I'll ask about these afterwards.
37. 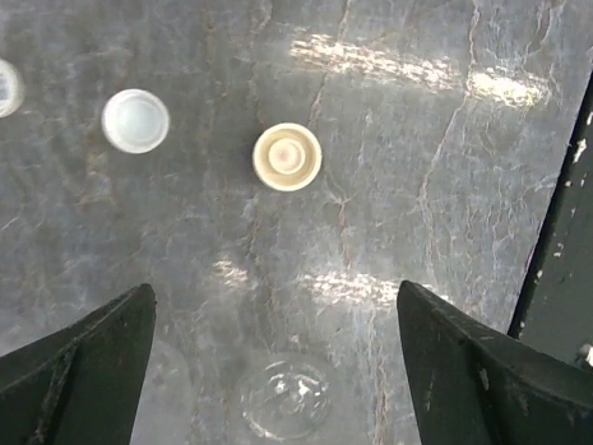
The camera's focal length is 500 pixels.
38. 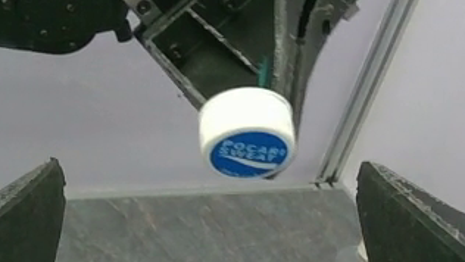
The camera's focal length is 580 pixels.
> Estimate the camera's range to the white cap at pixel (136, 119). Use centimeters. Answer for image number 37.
24.6
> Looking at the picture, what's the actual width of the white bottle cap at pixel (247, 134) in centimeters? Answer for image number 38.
2.9
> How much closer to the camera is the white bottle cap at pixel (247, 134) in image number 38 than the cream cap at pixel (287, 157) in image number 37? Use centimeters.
7.4
